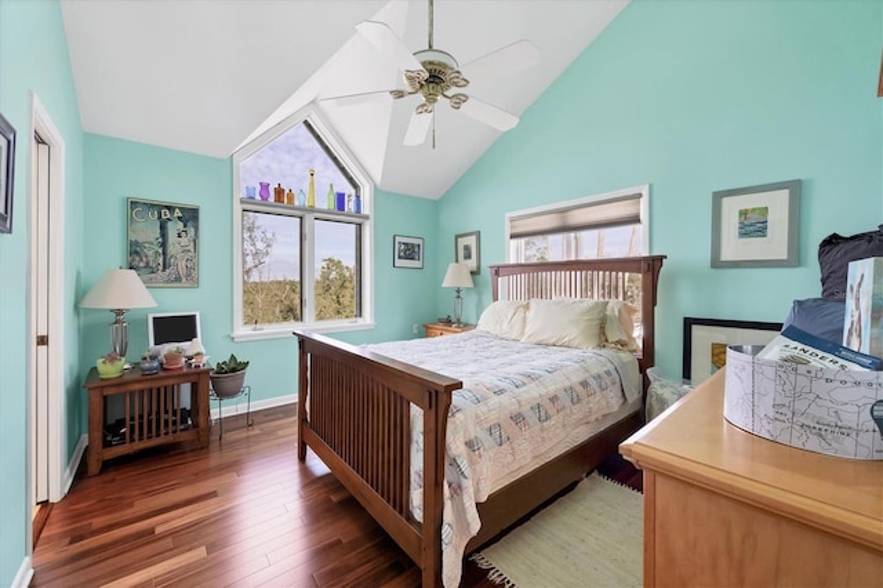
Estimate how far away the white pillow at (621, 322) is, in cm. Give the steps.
Edges: (621, 300), (621, 348)
True span ≈ 36.8 cm
Apparent span = 348 - 300 = 48 px
Focal length ≈ 370 px
Depth = focal length × true span / apparent span = 370 × 36.8 / 48 = 283.7 cm
